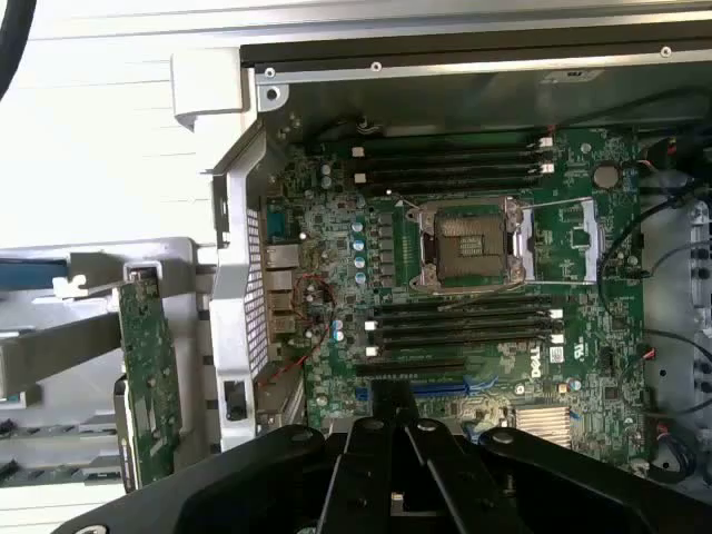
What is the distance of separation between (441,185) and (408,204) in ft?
0.099

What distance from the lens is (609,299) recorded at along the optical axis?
36.6cm

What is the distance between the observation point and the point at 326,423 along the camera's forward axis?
36.7 cm

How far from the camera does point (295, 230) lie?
360mm

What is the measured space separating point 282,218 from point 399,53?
0.182m

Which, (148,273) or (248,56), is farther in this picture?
(148,273)

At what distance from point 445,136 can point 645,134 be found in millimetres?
165

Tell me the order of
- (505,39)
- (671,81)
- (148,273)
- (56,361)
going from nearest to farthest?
(505,39)
(671,81)
(56,361)
(148,273)

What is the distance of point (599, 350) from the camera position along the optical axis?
36.7 centimetres

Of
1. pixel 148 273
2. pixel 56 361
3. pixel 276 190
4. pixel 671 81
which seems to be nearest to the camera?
pixel 671 81

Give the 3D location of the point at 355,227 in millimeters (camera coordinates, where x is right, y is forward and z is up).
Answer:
(0, 355, 36)

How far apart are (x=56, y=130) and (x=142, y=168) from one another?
0.081m

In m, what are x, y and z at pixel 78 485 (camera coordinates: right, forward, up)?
(-0.243, 0.380, -0.188)

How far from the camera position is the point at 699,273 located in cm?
36.1

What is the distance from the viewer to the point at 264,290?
318 mm

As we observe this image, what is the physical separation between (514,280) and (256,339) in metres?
0.224

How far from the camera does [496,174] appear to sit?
355 millimetres

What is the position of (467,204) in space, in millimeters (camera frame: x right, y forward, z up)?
(92, 358, 55)

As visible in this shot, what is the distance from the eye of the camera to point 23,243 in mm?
374

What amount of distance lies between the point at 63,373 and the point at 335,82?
0.336m

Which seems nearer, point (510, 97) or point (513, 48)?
point (513, 48)

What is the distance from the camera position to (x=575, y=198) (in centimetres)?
36.1

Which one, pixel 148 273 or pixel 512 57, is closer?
pixel 512 57
